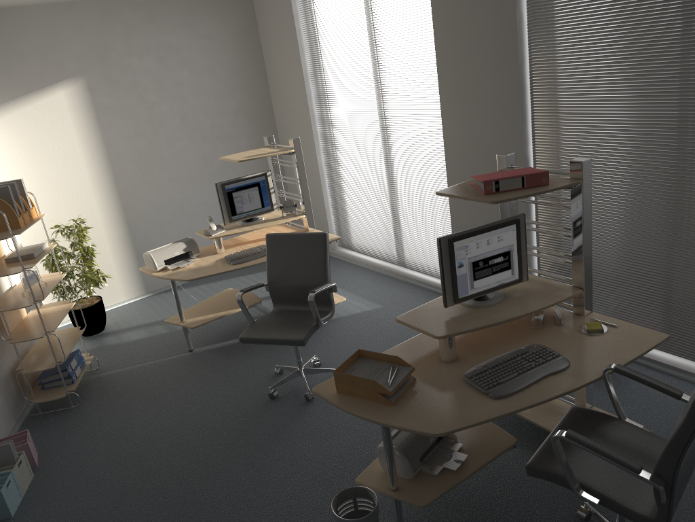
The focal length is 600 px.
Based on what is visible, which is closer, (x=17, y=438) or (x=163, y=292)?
(x=17, y=438)

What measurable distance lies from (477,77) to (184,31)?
11.2ft

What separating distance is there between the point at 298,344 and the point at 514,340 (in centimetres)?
144

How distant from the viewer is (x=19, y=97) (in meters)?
5.53

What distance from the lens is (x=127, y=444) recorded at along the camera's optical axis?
399 cm

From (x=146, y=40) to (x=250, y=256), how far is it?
2757 millimetres

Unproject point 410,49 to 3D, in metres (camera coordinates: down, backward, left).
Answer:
(-1.73, -4.95, -0.52)

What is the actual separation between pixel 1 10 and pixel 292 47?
2666mm

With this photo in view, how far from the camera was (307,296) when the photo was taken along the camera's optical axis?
432 cm

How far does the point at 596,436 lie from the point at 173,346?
3.76m

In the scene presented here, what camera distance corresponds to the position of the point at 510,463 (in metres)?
3.28

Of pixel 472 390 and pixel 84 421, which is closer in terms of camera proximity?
pixel 472 390

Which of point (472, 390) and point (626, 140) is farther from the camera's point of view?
point (626, 140)

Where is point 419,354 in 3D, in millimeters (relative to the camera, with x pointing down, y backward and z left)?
(476, -3071, -369)

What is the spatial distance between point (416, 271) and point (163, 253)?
7.94 ft

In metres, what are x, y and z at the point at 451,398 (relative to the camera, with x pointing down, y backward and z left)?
(0.61, -2.67, -0.46)

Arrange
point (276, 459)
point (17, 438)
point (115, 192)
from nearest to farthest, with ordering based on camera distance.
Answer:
point (276, 459) → point (17, 438) → point (115, 192)

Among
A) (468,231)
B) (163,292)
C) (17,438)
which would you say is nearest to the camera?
(468,231)

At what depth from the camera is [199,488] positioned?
3470 mm

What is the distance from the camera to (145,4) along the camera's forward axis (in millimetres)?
5992

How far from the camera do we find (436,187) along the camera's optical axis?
17.2 ft

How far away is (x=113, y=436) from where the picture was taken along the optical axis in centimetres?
411

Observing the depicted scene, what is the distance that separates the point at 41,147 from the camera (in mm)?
5719
